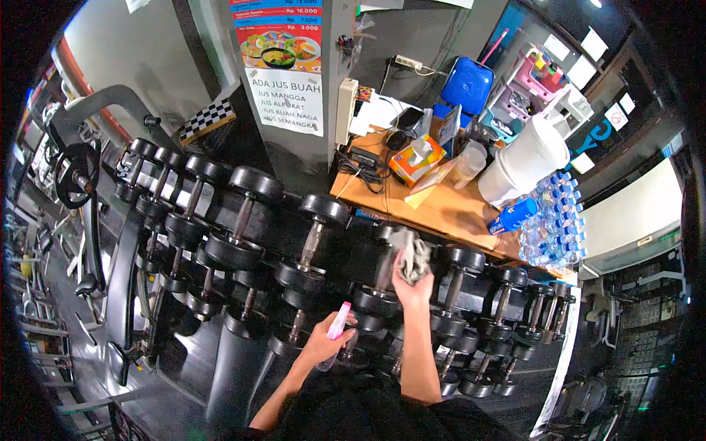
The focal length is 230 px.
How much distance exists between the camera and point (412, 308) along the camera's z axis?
419 millimetres

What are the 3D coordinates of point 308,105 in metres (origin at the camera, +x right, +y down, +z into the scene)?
(-0.113, -0.306, 0.508)

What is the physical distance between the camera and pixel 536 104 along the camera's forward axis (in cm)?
109.6

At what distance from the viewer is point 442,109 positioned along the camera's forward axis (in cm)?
151.7

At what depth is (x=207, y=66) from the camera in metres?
0.631

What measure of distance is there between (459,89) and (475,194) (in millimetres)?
1058

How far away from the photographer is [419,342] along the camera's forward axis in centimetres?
39.0

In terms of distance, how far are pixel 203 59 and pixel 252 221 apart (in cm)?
77.6

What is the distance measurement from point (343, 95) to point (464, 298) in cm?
70.7

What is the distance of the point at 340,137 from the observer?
2.331 ft

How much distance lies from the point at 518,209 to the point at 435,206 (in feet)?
1.010

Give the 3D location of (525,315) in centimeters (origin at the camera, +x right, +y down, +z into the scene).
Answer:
(65.3, 33.9, 61.5)

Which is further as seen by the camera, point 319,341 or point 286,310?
point 286,310

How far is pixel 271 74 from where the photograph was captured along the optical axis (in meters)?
0.425

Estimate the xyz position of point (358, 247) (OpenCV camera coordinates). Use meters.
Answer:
(0.018, 0.062, 0.650)

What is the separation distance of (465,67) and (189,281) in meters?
2.158

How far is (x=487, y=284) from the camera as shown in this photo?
0.635 metres

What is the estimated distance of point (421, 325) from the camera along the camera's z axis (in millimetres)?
405

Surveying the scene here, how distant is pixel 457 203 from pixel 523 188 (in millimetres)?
279
